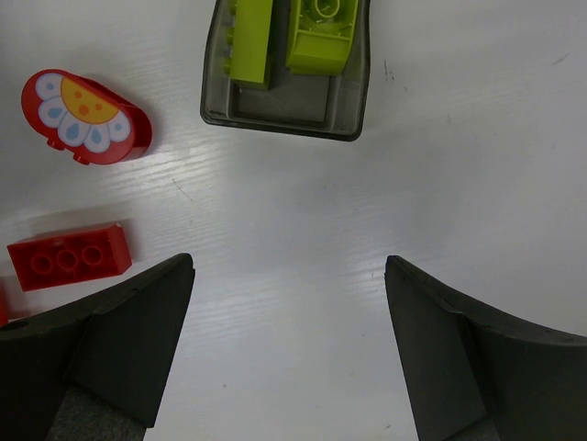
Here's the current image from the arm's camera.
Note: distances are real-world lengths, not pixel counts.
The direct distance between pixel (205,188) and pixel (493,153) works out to 20.5 cm.
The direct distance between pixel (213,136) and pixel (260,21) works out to 7.8 cm.
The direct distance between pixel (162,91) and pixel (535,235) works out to 28.7 cm.
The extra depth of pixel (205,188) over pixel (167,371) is 12.2 cm.
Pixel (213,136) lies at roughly 23.8 cm from the camera.
